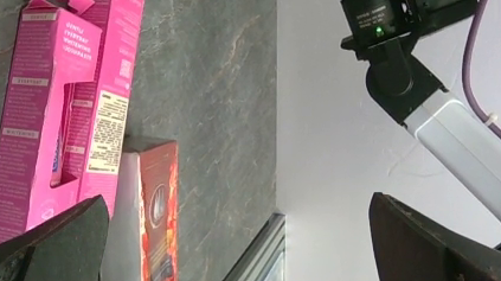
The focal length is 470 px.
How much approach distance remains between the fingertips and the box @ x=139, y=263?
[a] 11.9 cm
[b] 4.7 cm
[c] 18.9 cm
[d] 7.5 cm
[d] 7.5 cm
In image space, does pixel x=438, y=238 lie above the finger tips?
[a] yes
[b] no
[b] no
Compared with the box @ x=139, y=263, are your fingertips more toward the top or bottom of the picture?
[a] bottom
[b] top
[b] top
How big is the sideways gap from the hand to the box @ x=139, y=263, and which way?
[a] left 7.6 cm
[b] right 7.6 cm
[a] left 7.6 cm
